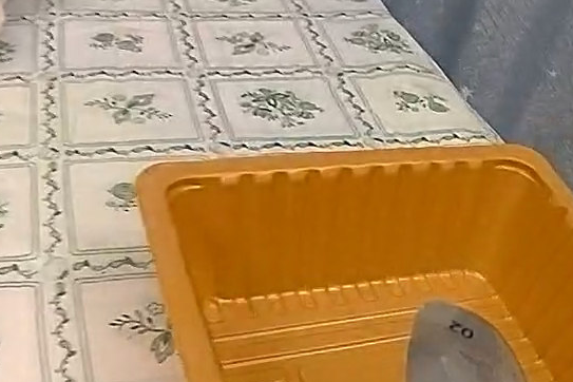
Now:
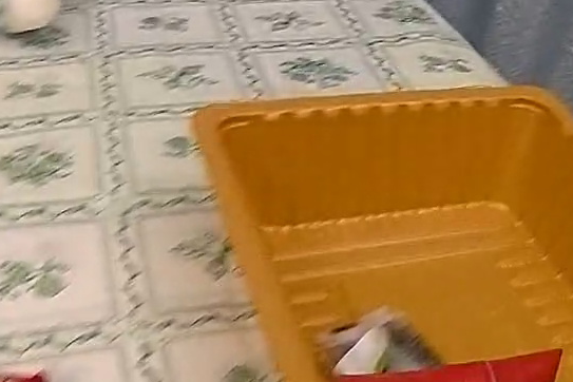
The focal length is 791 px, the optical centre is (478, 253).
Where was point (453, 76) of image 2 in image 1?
[428, 117]
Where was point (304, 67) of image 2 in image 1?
[267, 99]
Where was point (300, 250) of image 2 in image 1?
[255, 327]
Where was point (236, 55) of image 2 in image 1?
[194, 83]
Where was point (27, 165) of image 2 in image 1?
out of view
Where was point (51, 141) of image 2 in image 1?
out of view
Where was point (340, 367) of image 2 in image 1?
out of view
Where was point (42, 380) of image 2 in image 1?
out of view
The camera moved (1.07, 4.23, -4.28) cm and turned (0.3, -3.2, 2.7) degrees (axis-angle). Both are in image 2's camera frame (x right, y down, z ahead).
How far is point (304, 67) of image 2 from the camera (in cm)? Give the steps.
Match in image 1: (267, 99)
Lens distortion: too large to triangulate
Depth by eye ≈ 54.6 cm
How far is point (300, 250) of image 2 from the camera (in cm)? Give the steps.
Match in image 1: (255, 327)
Lens distortion: too large to triangulate
Depth by eye ≈ 40.4 cm
